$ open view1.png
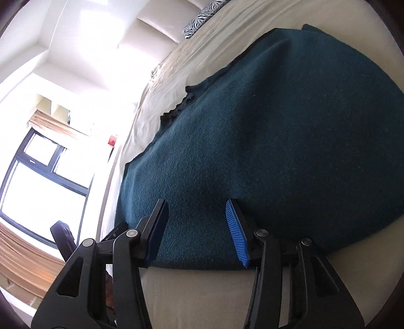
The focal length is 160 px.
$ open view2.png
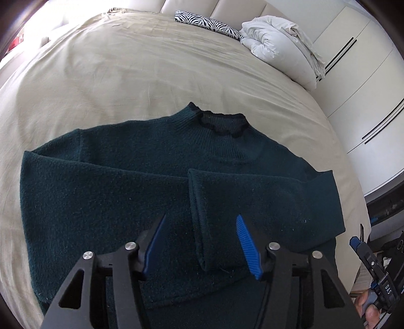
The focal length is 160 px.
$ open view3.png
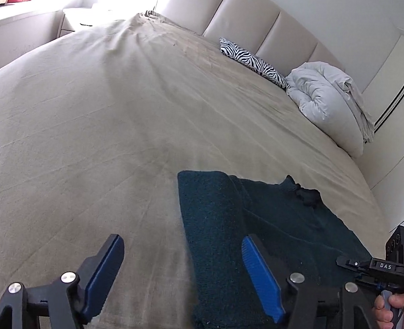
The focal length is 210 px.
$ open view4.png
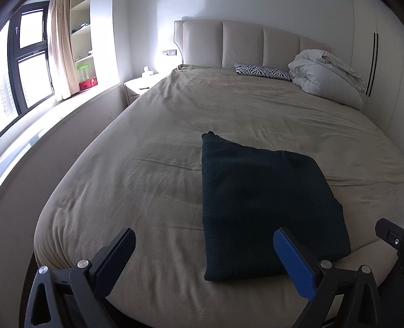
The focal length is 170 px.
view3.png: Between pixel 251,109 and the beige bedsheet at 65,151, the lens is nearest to the beige bedsheet at 65,151.
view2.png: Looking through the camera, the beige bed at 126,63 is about 229 mm away.
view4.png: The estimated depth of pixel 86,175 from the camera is 324 mm.
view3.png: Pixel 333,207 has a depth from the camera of 437 mm.
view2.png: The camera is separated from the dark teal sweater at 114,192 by 125 mm.
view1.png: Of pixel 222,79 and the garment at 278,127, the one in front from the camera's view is the garment at 278,127.
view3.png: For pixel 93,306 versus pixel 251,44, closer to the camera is pixel 93,306.
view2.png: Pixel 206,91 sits 268 mm from the camera.
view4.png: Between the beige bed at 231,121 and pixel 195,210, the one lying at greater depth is the beige bed at 231,121.
